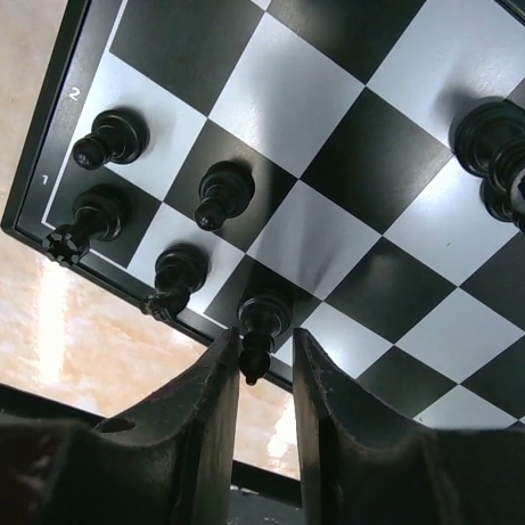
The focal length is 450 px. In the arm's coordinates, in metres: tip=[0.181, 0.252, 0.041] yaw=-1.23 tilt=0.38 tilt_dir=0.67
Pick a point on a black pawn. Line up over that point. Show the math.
Black pawn: pixel (116, 139)
Going straight down, the gripper lands at: (266, 337)
Gap right in the image ≈ -0.042 m
Gap up in the image ≈ 0.063 m
Image right, in the arm's axes = (cos(yaw), sin(yaw)) = (cos(-1.23), sin(-1.23)) = (0.334, -0.942)
Image up, in the arm's axes = (-sin(yaw), cos(yaw)) = (0.942, 0.334)
Move = gap right × image right + gap up × image up = -0.042 × (0.334, -0.942) + 0.063 × (0.942, 0.334) = (0.045, 0.061) m
Goal = tip + move = (0.181, 0.252) + (0.045, 0.061) = (0.226, 0.313) m
Distance to move = √(0.045² + 0.061²) = 0.076 m
Lined up before moving (within 0.02 m)? 0.076 ≥ 0.02, so no
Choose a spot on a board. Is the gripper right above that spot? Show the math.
Board: pixel (474, 323)
Going straight down, the gripper lands at: (266, 337)
Gap right in the image ≈ 0.070 m
Gap up in the image ≈ 0.003 m
Image right, in the arm's axes = (cos(yaw), sin(yaw)) = (cos(-1.23), sin(-1.23)) = (0.334, -0.942)
Image up, in the arm's axes = (-sin(yaw), cos(yaw)) = (0.942, 0.334)
Move = gap right × image right + gap up × image up = 0.070 × (0.334, -0.942) + 0.003 × (0.942, 0.334) = (0.026, -0.065) m
Goal = tip + move = (0.181, 0.252) + (0.026, -0.065) = (0.207, 0.187) m
Distance to move = √(0.026² + (-0.065)²) = 0.070 m
Lined up (within 0.02 m)? 0.070 ≥ 0.02, so no
